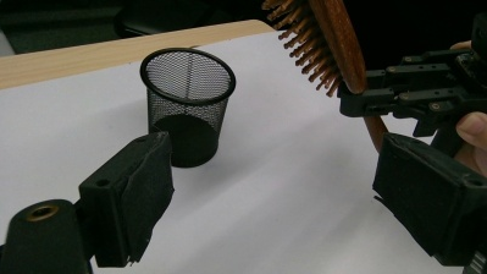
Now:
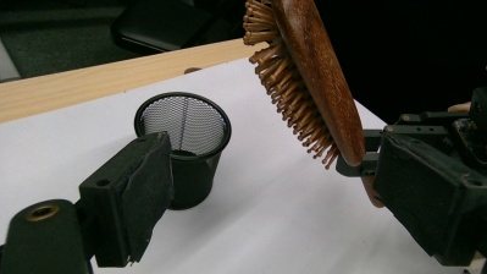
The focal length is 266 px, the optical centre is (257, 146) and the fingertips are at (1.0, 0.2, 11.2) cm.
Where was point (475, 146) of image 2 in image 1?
[478, 74]
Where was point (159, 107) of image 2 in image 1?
[162, 62]
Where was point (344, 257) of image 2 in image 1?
[350, 215]
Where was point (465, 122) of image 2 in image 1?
[468, 56]
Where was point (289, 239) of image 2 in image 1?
[295, 196]
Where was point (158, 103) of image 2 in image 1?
[161, 58]
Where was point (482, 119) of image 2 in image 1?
[484, 44]
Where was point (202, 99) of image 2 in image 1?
[206, 55]
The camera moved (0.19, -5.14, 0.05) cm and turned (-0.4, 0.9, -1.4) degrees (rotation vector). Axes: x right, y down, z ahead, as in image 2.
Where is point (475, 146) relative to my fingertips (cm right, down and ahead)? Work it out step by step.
In image 1: (478, 74)
Lens distortion: small
Without the rotation = (478, 74) rotated by (0.4, -0.9, 1.4) degrees = (473, 78)
Disparity in y = 78 − 146 = -68 px
Pixels from centre = 78 − 146 = -68 px
Depth = (focal length × move down − pixels from centre × move ahead) / disparity = (266 × (-5.14) − (-68) × 0.05) / (-68) = (-1367.24 − (-3.4)) / (-68) = -1363.84 / (-68) = 20.1 cm
Right of the camera ≈ 16.7 cm
Down from the camera ≈ -0.1 cm
From the fingertips = (right, down, depth) − fingertips = (16.7, -0.1, 20.1) − (1.0, 0.2, 11.2) = (15.7, -0.3, 8.9) cm
Between the fingers? no
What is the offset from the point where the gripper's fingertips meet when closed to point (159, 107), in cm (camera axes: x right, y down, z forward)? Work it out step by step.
In image 1: (162, 62)
Lens distortion: small
Without the rotation = (162, 62) rotated by (0.4, -0.9, 1.4) degrees = (159, 57)
Disparity in y = 57 − 107 = -50 px
Pixels from centre = 57 − 146 = -89 px
Depth = (focal length × move down − pixels from centre × move ahead) / disparity = (266 × (-5.14) − (-89) × 0.05) / (-50) = (-1367.24 − (-4.45)) / (-50) = -1362.79 / (-50) = 27.3 cm
Right of the camera = (x − centre x) × depth / focal length = (159 − 257) × 27.3 / 266 = -10.1 cm
Down from the camera = (y − centre y) × depth / focal length = (107 − 146) × 27.3 / 266 = -4.0 cm
From the fingertips = (right, down, depth) − fingertips = (-10.1, -4.0, 27.3) − (1.0, 0.2, 11.2) = (-11.1, -4.2, 16.1) cm
Between the fingers? no
